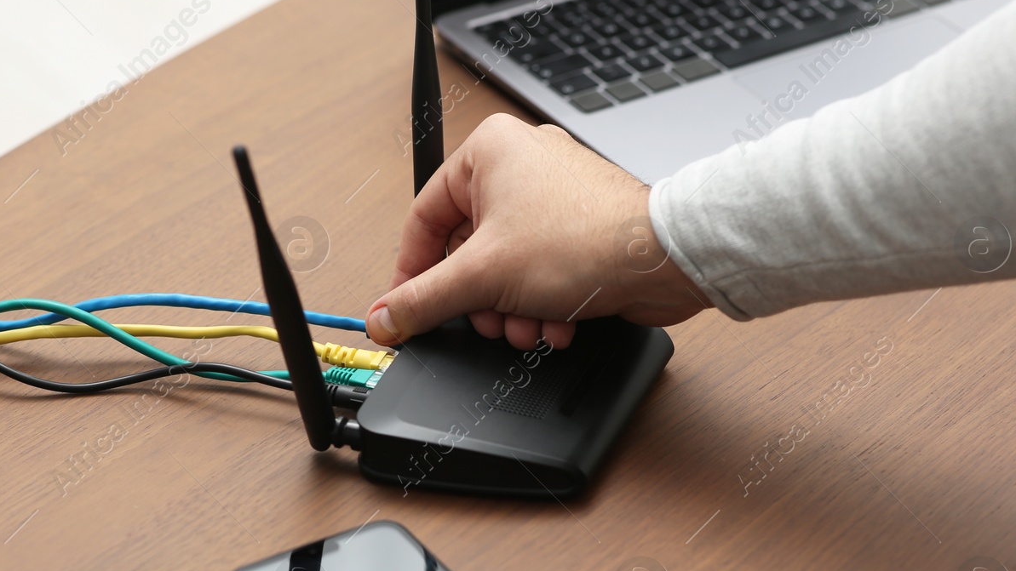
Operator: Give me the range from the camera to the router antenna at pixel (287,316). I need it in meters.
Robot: Estimated at 0.541 meters.
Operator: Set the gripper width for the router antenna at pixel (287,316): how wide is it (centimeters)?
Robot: Maybe 1.1 centimeters.
